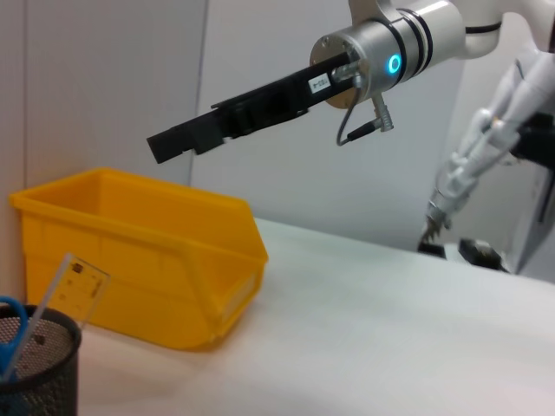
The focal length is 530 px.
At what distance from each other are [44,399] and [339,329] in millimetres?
340

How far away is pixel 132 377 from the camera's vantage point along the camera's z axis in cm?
45.2

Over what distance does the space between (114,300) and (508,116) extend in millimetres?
1768

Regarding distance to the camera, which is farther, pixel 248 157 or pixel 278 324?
pixel 248 157

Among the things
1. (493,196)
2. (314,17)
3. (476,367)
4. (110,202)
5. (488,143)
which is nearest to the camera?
(476,367)

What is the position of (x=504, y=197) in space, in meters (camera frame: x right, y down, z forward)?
(1.084, -0.062, 2.489)

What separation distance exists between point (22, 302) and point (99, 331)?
89 millimetres

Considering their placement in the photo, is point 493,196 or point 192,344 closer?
point 192,344

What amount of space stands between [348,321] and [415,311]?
99mm

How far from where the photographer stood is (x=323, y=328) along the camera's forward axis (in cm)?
56.9

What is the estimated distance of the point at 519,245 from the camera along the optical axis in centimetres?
209.8

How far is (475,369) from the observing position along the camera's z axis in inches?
21.05

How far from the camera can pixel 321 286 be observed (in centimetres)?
66.3

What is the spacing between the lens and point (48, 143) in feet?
1.73

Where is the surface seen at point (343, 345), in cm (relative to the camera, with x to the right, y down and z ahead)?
(7.4, 13.9, 54.4)

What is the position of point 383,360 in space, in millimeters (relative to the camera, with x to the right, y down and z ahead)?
(111, 149, 528)

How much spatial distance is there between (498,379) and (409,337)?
0.09 meters

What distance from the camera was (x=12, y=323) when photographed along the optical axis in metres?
0.35

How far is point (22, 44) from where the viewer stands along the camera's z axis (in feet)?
1.53

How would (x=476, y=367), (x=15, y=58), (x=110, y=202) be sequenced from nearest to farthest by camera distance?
(x=15, y=58) → (x=476, y=367) → (x=110, y=202)

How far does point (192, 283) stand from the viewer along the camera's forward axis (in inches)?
18.05

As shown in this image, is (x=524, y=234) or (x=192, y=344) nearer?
(x=192, y=344)

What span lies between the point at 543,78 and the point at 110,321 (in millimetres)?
1757
